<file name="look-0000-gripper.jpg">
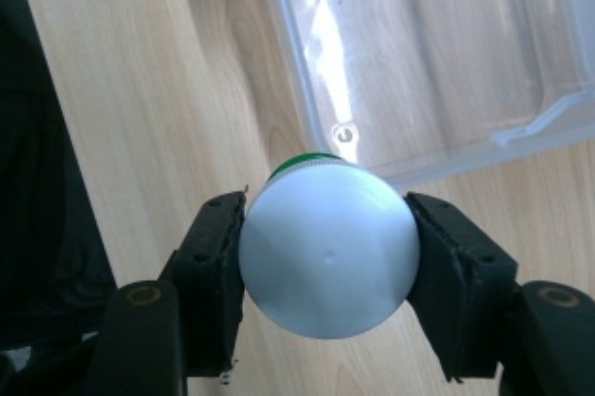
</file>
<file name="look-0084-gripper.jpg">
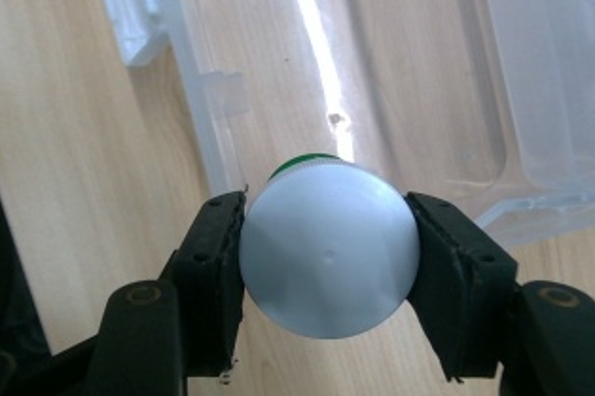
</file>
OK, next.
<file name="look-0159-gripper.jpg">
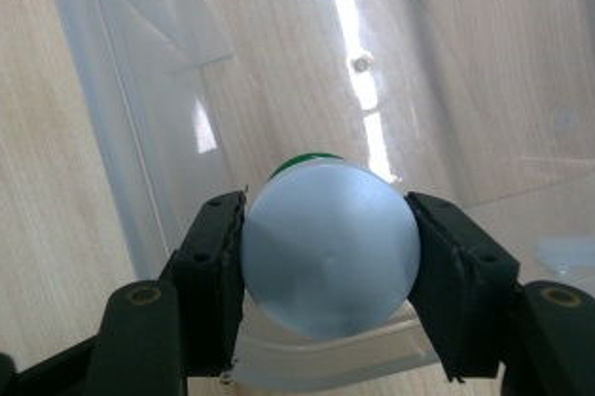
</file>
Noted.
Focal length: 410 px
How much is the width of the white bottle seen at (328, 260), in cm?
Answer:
3.7 centimeters.
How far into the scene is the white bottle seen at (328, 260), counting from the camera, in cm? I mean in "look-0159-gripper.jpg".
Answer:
8.5 centimeters.
